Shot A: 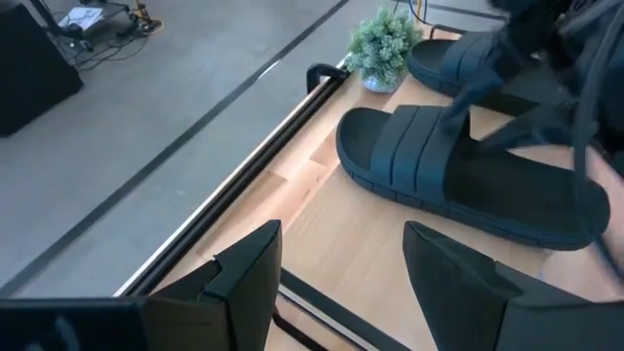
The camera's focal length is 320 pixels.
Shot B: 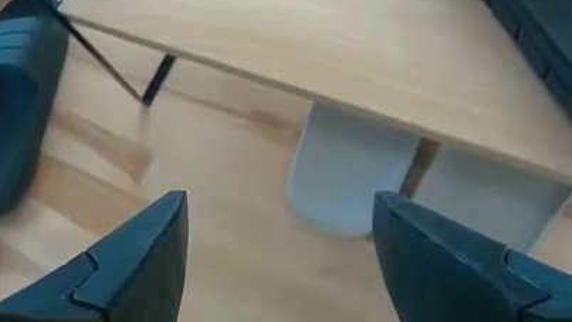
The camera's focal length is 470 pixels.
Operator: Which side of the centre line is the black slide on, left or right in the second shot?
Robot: Left
